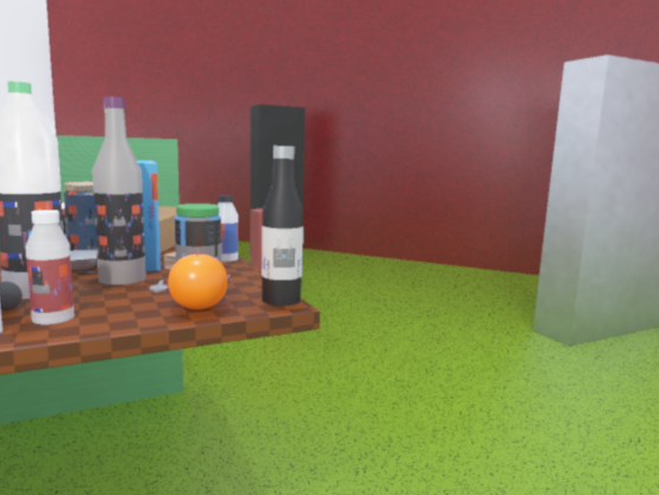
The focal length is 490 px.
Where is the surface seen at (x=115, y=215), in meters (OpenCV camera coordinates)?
(-0.344, -0.051, 0.782)

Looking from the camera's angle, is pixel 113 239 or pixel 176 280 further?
pixel 113 239

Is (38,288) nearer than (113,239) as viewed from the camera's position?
Yes

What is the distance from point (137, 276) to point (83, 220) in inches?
8.47

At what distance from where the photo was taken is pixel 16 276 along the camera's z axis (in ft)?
2.315

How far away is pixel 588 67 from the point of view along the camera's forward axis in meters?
2.282

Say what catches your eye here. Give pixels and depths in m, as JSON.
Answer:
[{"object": "bottle", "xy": [118, 204], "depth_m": 0.779}, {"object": "jar", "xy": [198, 231], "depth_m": 0.785}]

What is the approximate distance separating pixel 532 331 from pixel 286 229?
2301 millimetres

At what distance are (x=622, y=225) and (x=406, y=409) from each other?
1.513 m

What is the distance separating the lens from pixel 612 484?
1425 mm

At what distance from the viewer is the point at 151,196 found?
34.47 inches

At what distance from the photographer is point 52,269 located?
0.607m

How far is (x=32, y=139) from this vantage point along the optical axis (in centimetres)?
68.1

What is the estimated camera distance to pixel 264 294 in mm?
732

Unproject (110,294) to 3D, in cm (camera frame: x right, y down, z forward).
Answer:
(-33.9, 7.3, 74.8)

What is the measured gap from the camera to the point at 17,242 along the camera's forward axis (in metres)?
0.696

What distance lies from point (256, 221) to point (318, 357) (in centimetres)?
70.4

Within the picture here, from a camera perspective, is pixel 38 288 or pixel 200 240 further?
pixel 200 240
